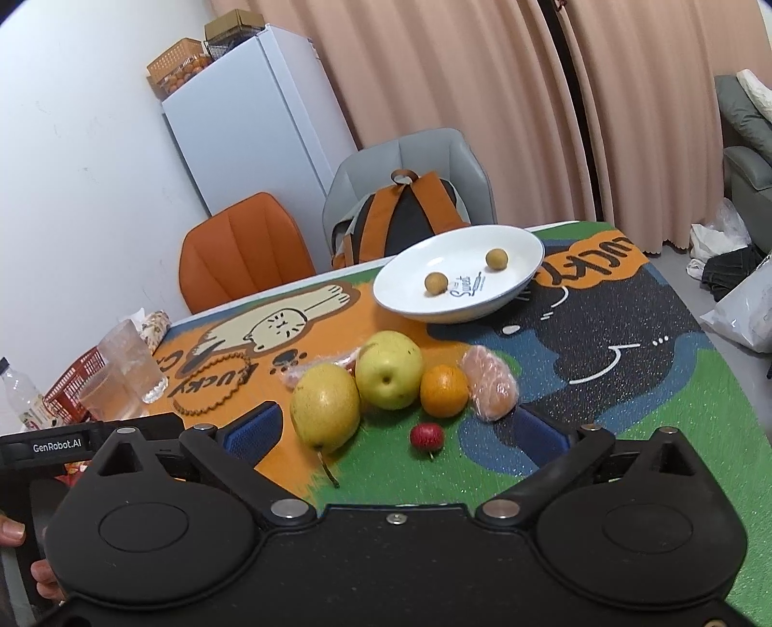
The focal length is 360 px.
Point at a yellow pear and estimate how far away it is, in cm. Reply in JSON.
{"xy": [324, 405], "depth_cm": 26.4}
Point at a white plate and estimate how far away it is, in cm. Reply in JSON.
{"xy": [524, 251], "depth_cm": 40.6}
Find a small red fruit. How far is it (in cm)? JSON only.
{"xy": [426, 437], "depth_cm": 24.4}
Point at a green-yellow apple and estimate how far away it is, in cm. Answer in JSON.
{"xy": [390, 369], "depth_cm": 26.9}
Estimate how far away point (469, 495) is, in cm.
21.4
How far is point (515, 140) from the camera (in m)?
1.331
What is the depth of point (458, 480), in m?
0.227
